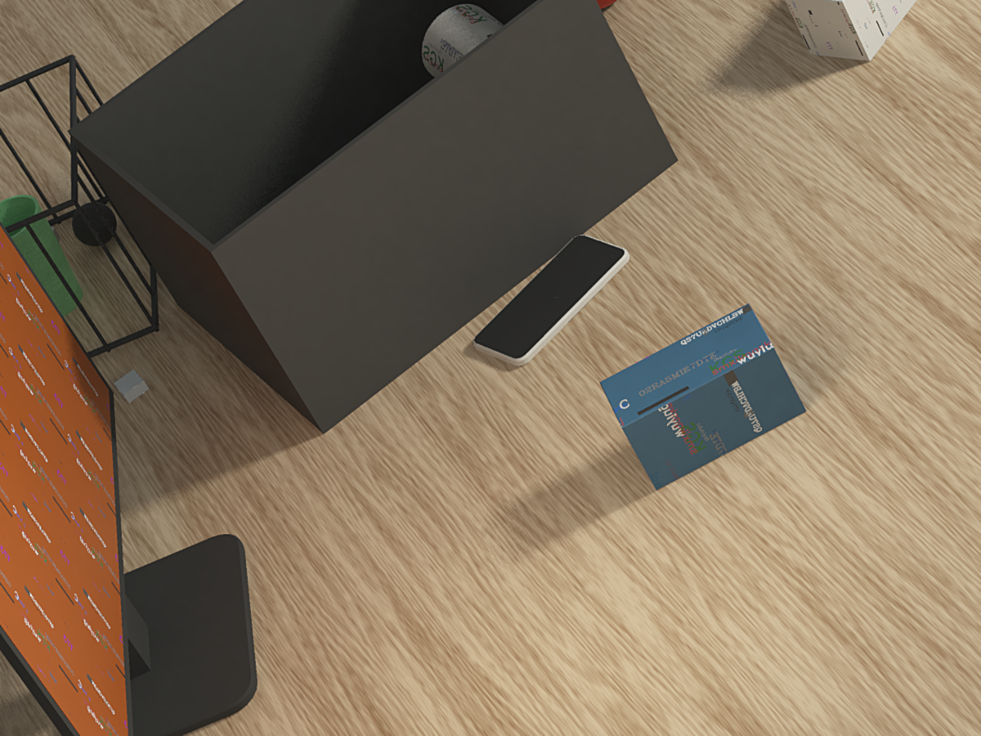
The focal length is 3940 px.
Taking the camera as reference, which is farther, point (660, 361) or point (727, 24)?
point (727, 24)

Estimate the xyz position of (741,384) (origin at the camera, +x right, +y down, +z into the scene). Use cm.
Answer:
(19.9, 1.3, 313.4)

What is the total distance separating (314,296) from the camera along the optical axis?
335.1 cm

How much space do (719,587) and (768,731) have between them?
171 millimetres

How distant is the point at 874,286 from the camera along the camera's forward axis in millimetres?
3245

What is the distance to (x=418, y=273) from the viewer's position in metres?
3.40

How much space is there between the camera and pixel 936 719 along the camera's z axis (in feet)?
9.38

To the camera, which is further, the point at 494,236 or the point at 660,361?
the point at 494,236

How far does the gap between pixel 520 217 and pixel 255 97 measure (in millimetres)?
316

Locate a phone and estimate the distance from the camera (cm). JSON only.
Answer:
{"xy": [551, 299], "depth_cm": 340.1}

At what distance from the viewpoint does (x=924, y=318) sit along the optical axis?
10.462 ft

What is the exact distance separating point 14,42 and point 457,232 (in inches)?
35.31

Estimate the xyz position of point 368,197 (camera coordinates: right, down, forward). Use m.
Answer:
(-0.104, -0.145, 3.338)

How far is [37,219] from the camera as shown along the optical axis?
3.54 m

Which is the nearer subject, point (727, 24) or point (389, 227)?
point (389, 227)

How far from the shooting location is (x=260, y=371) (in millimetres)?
3485

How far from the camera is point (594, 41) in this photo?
339.1cm

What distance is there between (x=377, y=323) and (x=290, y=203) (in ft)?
0.50
